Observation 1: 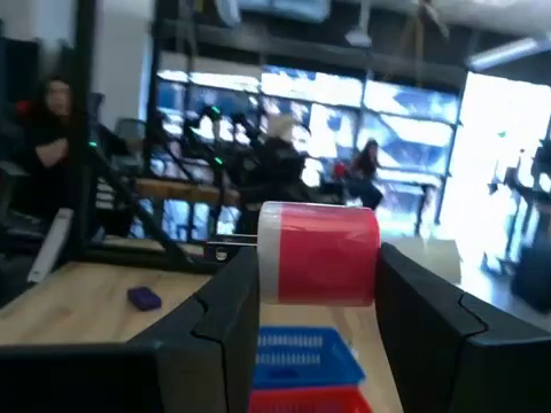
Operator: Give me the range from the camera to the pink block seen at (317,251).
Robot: approx. 0.10 m
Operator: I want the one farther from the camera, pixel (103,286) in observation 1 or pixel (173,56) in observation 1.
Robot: pixel (173,56) in observation 1
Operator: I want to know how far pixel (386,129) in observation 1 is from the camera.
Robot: approx. 4.12 m
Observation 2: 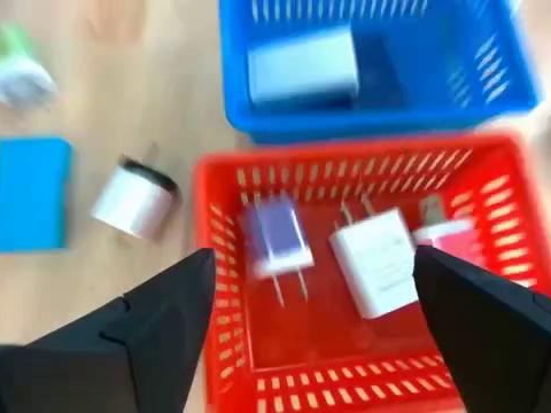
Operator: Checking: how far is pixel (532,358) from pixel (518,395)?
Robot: approx. 0.01 m
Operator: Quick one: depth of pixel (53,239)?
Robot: approx. 0.20 m
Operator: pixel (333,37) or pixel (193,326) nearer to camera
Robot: pixel (193,326)
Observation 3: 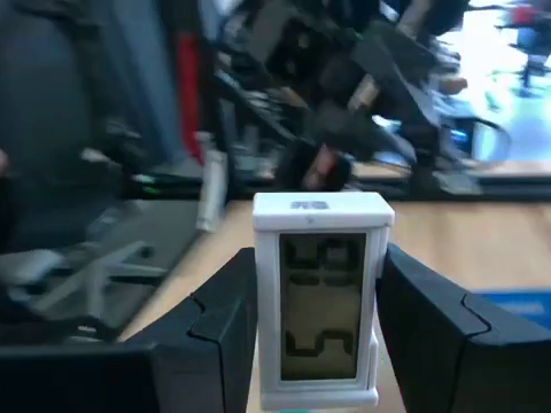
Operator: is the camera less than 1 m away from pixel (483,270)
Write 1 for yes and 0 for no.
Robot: 1
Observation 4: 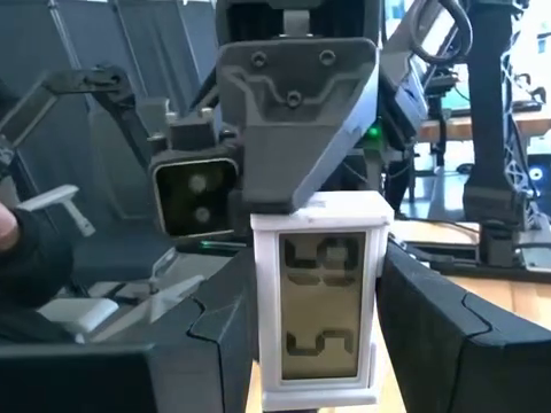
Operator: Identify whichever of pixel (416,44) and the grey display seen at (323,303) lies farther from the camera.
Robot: pixel (416,44)
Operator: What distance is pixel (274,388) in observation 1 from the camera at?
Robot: approx. 0.38 m
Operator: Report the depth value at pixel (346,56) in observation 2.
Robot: approx. 0.21 m
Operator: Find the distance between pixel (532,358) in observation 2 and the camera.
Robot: approx. 0.06 m
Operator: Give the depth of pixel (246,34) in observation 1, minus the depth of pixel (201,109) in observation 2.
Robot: 3.76 m
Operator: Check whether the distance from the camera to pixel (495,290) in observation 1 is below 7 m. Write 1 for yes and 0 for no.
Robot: 1
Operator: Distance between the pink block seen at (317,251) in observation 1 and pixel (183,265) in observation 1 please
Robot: approx. 0.72 m
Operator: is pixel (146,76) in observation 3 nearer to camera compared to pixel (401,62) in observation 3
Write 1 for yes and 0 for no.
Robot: 0
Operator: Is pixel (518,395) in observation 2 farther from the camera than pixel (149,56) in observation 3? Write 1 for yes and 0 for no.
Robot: 0
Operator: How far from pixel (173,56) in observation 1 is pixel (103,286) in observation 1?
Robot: approx. 3.32 m
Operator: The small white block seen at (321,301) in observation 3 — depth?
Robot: approx. 0.10 m
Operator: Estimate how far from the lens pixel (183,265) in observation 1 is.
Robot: approx. 0.78 m
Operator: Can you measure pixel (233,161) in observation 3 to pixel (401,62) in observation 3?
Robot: approx. 0.51 m
